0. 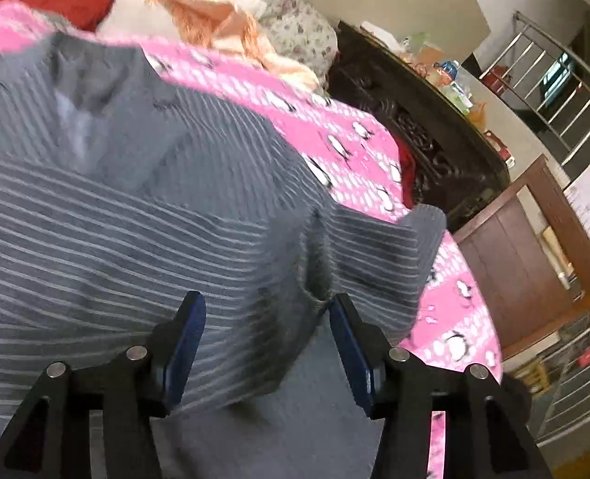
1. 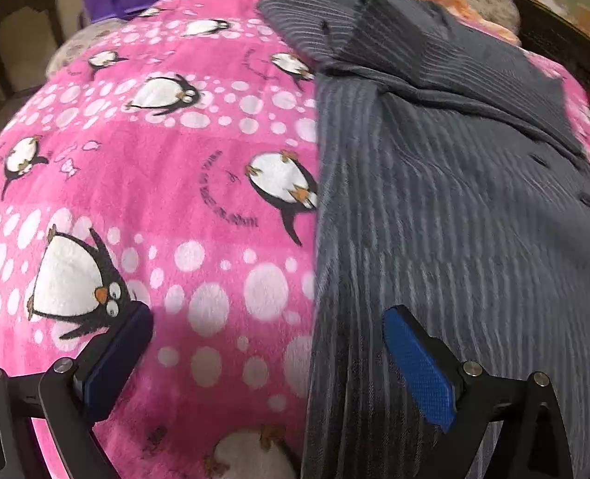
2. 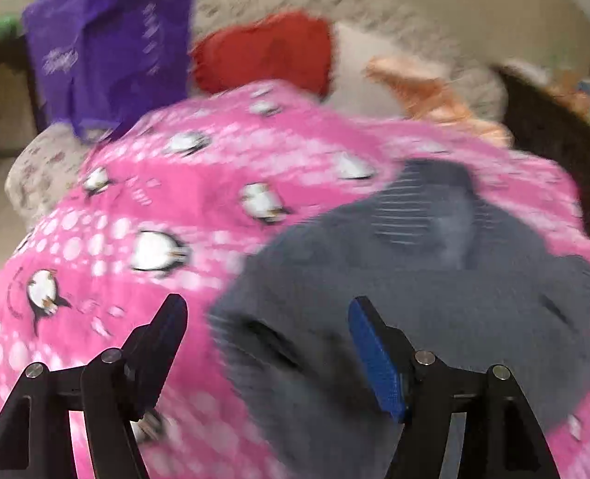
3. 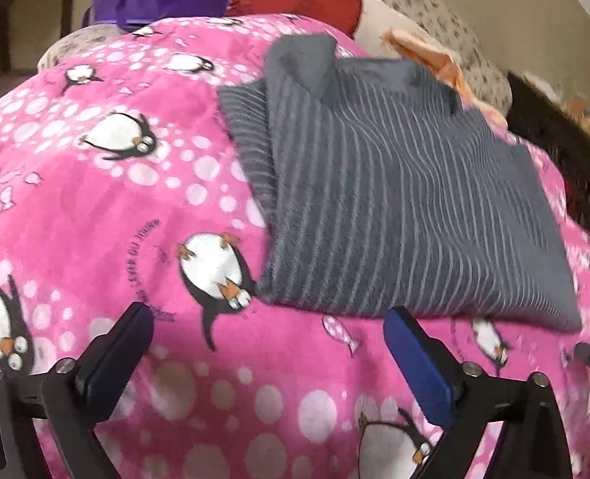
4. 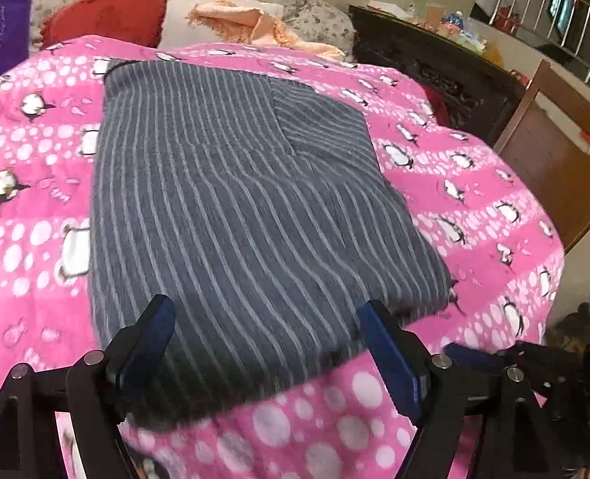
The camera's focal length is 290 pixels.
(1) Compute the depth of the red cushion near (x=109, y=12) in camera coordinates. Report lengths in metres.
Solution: About 0.481 m.
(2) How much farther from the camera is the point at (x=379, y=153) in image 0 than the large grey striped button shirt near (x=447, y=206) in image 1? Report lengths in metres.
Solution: 0.460 m.
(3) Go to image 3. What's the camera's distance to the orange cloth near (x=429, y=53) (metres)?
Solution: About 0.621 m.
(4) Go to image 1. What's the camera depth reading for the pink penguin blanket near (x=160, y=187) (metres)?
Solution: About 0.133 m.
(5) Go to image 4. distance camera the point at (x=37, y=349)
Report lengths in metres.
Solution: About 0.101 m.
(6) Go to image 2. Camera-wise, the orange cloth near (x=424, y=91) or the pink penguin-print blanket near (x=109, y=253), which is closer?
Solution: The pink penguin-print blanket.
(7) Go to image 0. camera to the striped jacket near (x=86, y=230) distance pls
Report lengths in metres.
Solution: About 0.145 m.
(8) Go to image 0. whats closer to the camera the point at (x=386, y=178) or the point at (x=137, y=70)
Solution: The point at (x=137, y=70).
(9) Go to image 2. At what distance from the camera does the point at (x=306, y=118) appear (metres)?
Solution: About 0.329 m.
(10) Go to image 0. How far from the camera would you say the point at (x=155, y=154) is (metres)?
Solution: About 0.195 m.
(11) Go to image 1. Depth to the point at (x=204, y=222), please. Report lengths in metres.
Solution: About 0.127 m.
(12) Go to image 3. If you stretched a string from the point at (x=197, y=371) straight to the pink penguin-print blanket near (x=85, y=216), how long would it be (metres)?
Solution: About 0.092 m.
